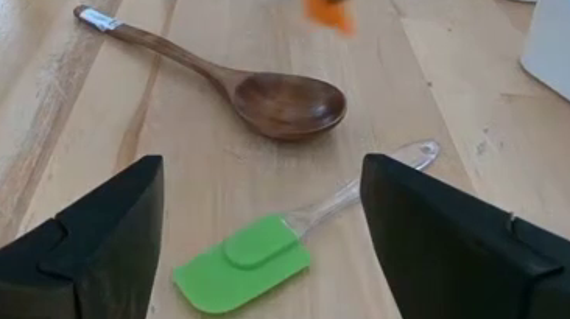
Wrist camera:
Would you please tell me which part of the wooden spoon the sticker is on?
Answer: The end of its handle.
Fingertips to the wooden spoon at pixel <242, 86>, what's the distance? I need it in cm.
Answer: 20.4
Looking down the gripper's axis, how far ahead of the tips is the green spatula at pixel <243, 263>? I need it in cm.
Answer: 8.6
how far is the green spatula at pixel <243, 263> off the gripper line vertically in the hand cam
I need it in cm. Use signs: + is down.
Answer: 9.5
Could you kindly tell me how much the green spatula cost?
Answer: Sorry, I can't tell from the photo.
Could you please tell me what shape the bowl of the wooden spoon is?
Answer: The bowl of the spoon is a rounded oval.
